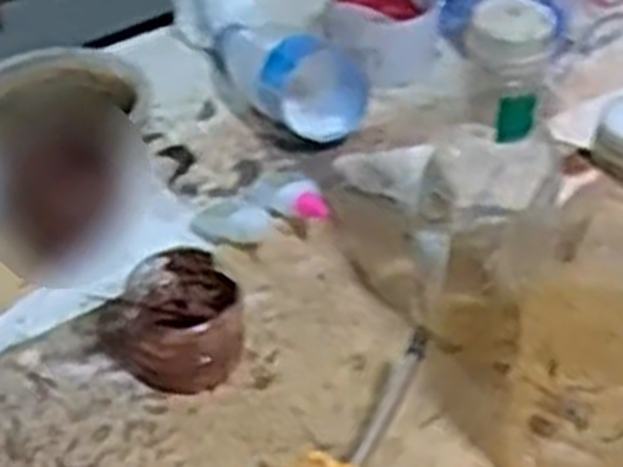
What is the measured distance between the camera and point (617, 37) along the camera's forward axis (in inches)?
33.54

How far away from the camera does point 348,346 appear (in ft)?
2.307

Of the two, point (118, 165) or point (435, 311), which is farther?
point (118, 165)

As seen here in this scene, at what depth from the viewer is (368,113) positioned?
86.5 centimetres

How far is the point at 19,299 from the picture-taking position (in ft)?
2.355

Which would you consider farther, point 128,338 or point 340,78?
point 340,78

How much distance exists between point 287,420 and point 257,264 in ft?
0.415

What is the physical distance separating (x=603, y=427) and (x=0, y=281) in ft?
1.243

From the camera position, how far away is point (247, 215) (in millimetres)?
772

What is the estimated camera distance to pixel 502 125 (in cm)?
61.0

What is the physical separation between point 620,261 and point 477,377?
0.164 metres

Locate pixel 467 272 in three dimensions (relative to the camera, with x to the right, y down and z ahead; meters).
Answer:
(0.087, 0.022, 0.695)

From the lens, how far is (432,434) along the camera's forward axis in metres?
0.646

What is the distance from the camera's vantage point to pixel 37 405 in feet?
2.164

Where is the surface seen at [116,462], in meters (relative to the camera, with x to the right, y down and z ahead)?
(-0.101, 0.119, 0.634)

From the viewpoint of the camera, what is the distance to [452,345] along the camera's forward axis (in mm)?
694

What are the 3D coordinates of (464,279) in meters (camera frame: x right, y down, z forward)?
(0.086, 0.026, 0.696)

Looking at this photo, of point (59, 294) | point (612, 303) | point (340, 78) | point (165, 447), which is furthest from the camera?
point (340, 78)

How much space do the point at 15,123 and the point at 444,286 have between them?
346 millimetres

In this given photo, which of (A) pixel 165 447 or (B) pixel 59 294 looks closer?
(A) pixel 165 447

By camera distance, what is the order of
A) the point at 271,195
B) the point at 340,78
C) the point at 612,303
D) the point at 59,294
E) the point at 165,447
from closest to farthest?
the point at 612,303 < the point at 165,447 < the point at 59,294 < the point at 271,195 < the point at 340,78

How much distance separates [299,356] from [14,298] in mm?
174

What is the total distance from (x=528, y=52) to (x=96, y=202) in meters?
0.366
